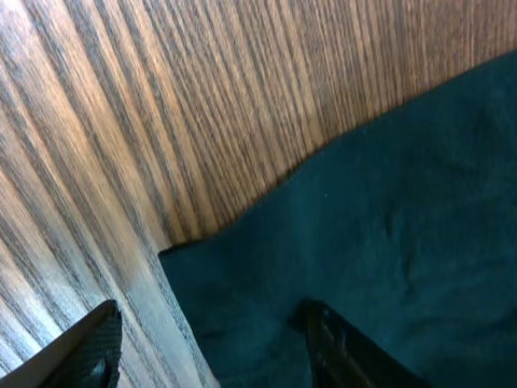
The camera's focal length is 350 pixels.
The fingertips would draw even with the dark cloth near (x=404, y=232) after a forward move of 3 cm.
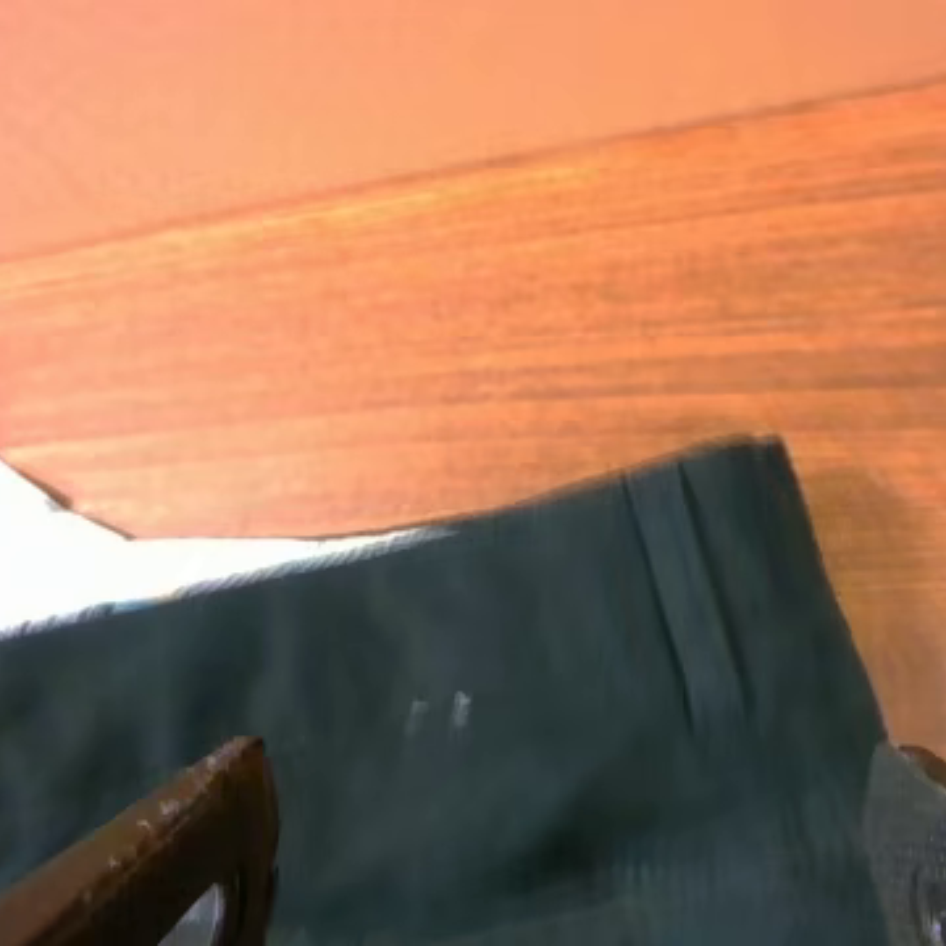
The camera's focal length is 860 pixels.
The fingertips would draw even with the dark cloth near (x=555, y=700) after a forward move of 10 cm.
